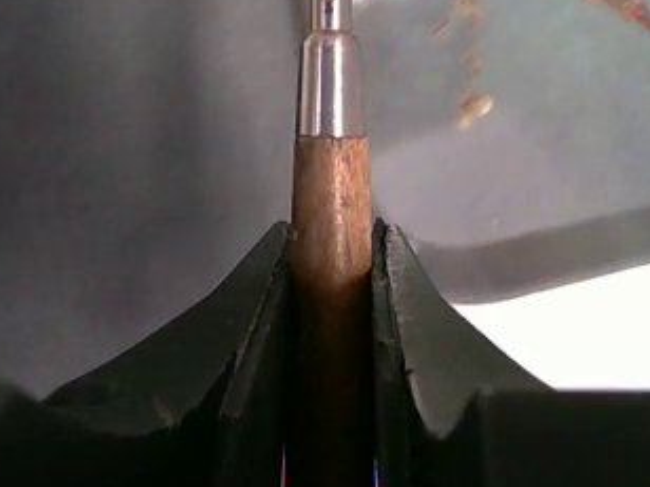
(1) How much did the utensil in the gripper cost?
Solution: I can't tell the utensil's price from a photo.
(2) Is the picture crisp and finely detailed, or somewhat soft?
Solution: Somewhat soft
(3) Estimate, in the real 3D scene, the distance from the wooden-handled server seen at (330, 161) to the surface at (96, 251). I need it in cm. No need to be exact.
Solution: 12
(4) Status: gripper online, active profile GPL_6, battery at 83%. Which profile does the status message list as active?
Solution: The active profile is GPL_6.
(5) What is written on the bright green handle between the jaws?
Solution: The handle is brown, not green.
